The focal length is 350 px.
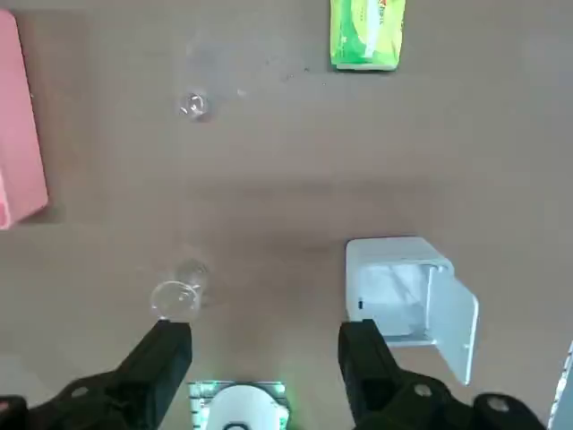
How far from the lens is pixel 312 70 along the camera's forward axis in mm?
541

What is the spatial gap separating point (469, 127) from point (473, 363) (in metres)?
0.47

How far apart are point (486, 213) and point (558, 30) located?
0.29 m

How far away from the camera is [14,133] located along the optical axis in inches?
20.37

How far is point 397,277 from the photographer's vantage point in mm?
612

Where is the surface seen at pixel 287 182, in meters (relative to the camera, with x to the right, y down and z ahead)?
(-0.003, -0.062, 0.594)

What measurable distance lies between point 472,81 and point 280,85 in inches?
11.96

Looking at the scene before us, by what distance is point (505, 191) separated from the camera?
1.954ft

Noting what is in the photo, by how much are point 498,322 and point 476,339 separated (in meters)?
0.05

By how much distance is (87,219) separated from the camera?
617 mm

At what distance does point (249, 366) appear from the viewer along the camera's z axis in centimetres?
70.8

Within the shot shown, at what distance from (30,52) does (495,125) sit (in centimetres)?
75.1

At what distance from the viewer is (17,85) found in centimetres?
52.4

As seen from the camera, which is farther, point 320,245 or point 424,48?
point 320,245

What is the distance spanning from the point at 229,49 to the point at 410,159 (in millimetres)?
341

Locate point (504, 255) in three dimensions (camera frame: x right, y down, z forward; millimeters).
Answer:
(395, 68, 631)

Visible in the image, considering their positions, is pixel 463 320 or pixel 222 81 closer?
pixel 463 320

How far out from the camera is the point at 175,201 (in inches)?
23.85

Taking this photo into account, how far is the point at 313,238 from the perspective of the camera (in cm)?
62.4

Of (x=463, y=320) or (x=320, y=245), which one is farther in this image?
(x=320, y=245)

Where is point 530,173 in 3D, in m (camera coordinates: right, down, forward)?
(0.412, -0.077, 0.586)
